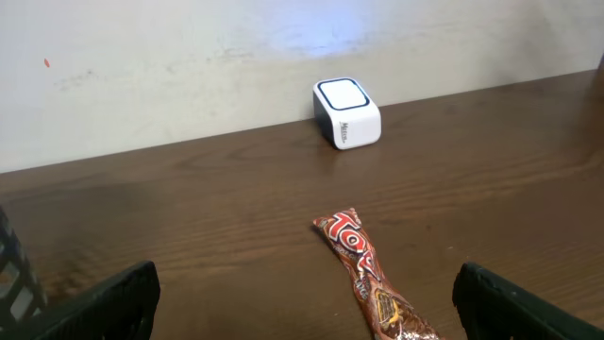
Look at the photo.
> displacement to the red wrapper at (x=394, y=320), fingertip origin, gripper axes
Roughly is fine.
Shift 7 cm to the right, 13 cm down and 9 cm forward.
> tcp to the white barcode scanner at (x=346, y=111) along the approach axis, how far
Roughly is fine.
I'd say 42 cm.
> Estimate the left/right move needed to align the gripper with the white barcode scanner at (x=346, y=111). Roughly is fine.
My estimate is 7 cm to the right.
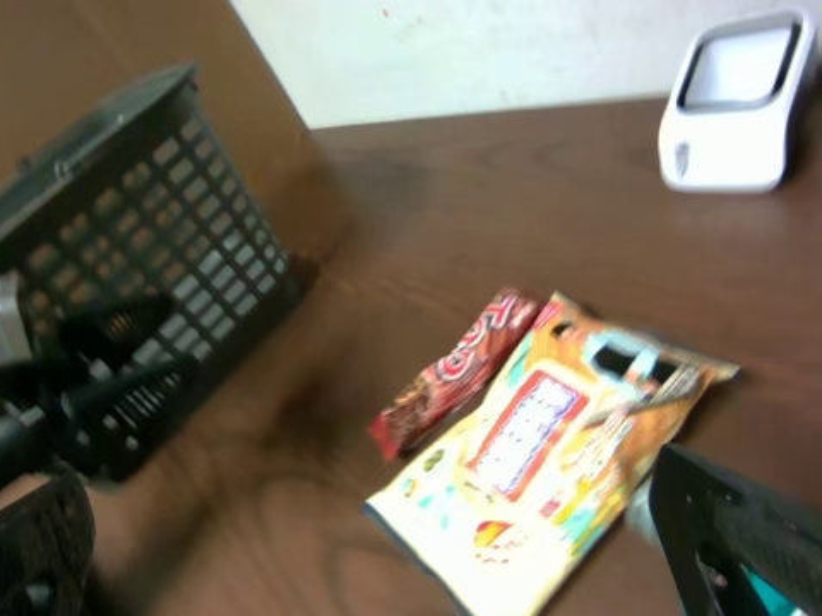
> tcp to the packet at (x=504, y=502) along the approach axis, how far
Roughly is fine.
I'd say 19 cm.
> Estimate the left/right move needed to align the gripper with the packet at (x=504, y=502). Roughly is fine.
My estimate is 9 cm to the right.
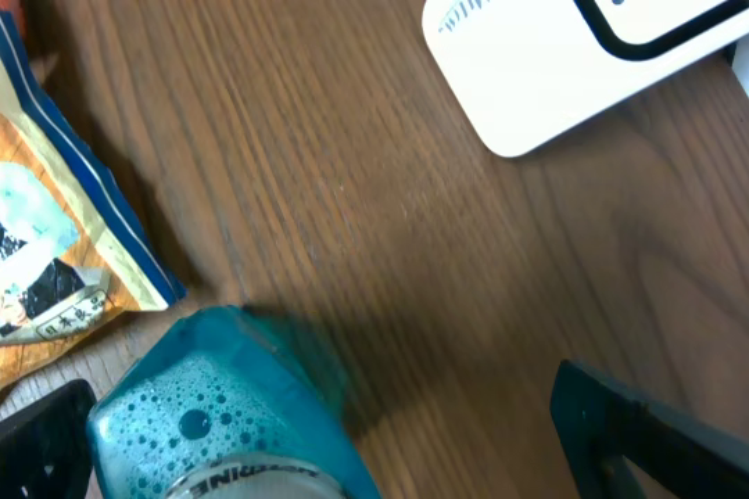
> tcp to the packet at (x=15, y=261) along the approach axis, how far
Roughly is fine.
I'd say 7 cm.
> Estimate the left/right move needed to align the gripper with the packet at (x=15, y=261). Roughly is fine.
My estimate is 10 cm to the left.
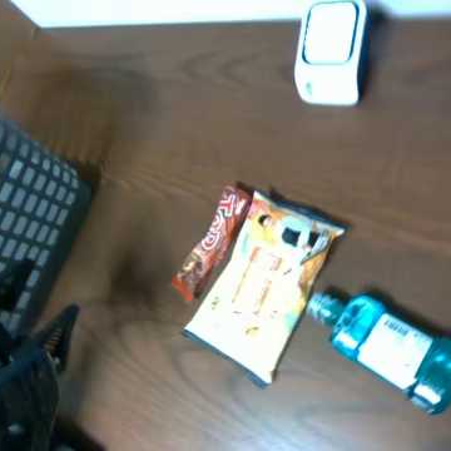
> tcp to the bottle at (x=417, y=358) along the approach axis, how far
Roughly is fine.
I'd say 25 cm.
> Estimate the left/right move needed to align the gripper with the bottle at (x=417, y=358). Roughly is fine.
My estimate is 18 cm to the right.
